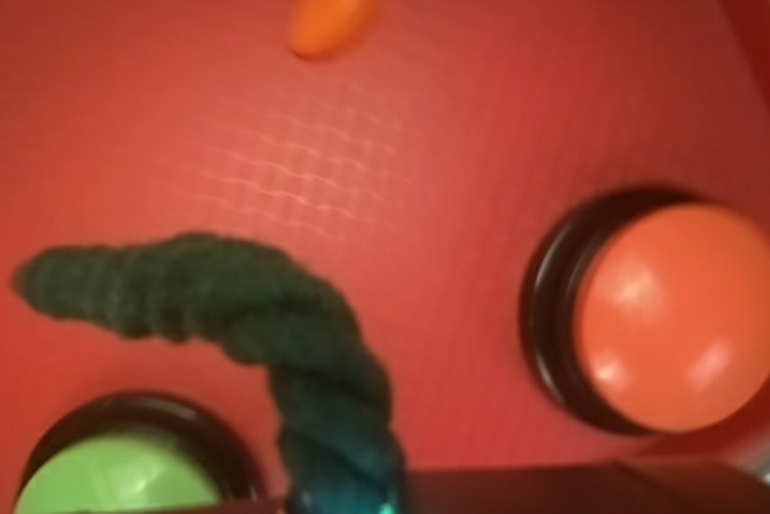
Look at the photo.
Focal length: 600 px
Q1. If I poke the right side of the orange-topped button seen at column 682, row 301, as seen in the image, does it move closer to the green button seen at column 107, row 475?
A1. yes

Q2. Placing cropped thumbnails of the green button seen at column 107, row 475 and the orange-topped button seen at column 682, row 301 side by side in their original left-to-right order, which would be at the left end, the orange-topped button seen at column 682, row 301 or the green button seen at column 107, row 475?
A2. the green button

